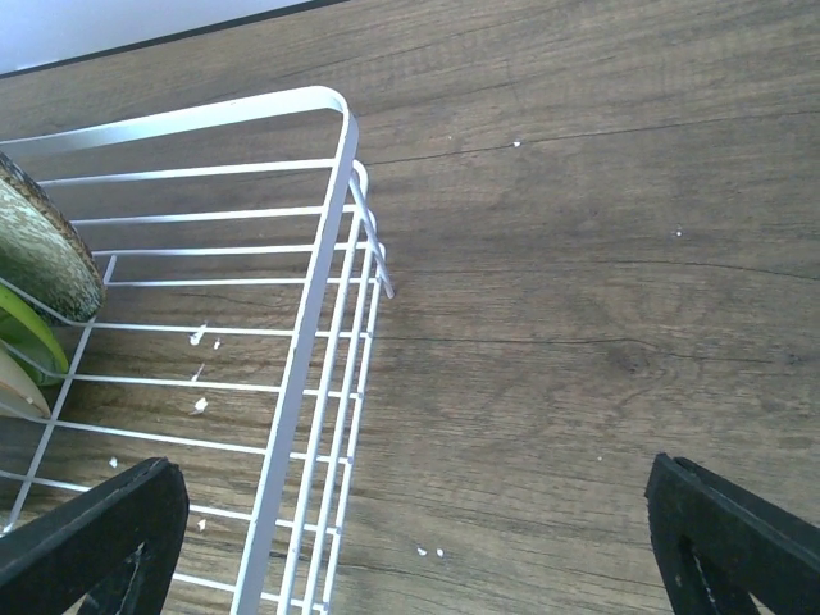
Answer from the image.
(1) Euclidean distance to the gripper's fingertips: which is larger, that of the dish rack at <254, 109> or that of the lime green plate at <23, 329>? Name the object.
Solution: the lime green plate
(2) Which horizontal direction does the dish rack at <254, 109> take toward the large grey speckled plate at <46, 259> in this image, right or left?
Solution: left
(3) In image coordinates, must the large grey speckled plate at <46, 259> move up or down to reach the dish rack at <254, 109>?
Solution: up
